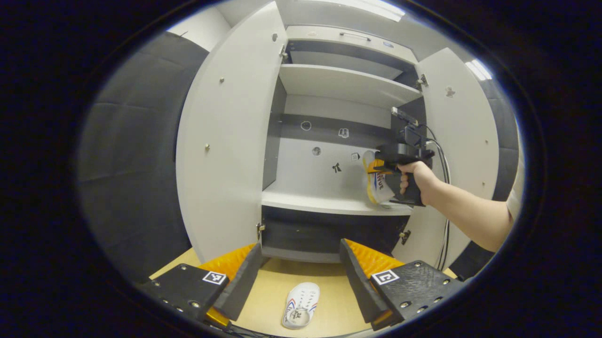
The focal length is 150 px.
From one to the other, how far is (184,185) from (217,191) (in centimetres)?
7.7

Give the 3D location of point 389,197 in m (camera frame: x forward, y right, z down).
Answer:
(0.377, 0.252, 0.089)

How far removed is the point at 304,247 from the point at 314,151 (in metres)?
0.455

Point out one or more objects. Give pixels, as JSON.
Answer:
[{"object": "tabletop", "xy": [329, 305]}]

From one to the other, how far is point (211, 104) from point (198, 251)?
0.229 metres

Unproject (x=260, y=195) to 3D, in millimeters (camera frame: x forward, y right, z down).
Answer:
(417, -122, 83)

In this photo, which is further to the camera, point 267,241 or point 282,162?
point 282,162

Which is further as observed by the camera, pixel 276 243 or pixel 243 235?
pixel 276 243

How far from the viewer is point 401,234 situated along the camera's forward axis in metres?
0.372

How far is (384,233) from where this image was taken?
1.642 ft

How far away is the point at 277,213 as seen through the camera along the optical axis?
661 mm

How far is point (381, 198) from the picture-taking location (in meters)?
0.385

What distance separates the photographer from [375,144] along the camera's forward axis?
2.162 ft

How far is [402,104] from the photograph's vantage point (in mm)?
496

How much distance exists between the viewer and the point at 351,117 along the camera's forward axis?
64.0 centimetres

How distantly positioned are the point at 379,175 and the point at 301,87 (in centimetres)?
49.3

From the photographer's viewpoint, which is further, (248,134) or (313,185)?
(313,185)

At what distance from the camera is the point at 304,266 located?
0.473 m
